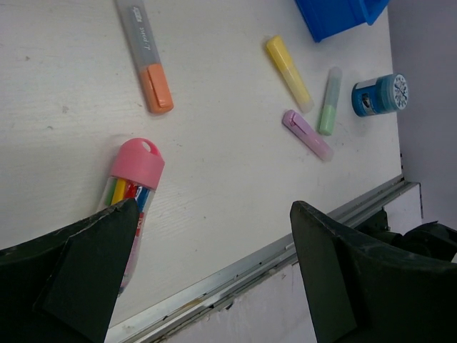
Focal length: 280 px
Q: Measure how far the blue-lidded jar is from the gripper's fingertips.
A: It measures 0.438 m.
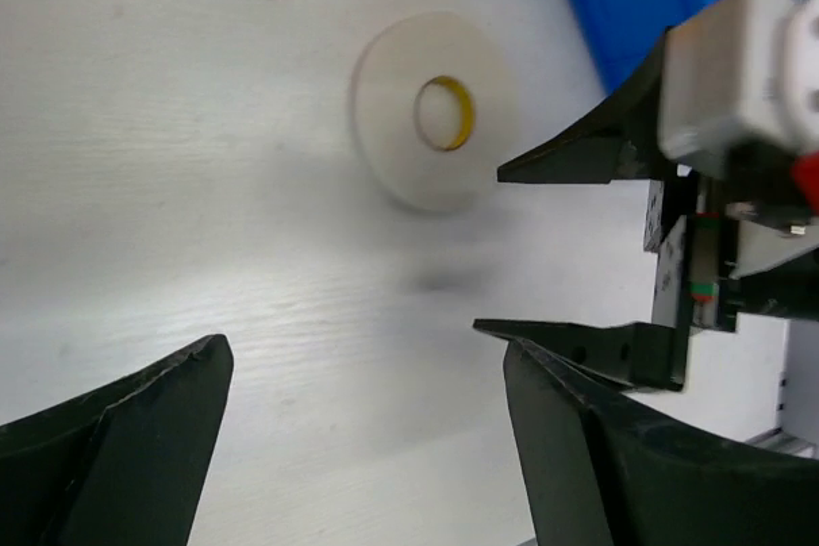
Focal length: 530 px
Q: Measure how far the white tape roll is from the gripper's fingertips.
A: It measures 0.208 m.
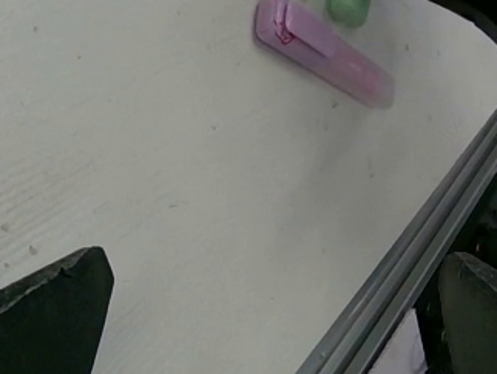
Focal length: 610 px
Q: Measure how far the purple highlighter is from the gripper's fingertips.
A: It measures 0.160 m.
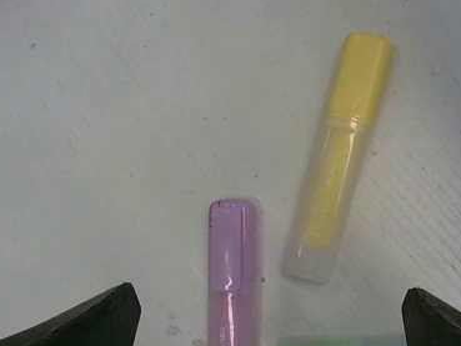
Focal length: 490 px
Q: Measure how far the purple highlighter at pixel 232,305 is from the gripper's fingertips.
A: It measures 0.088 m.
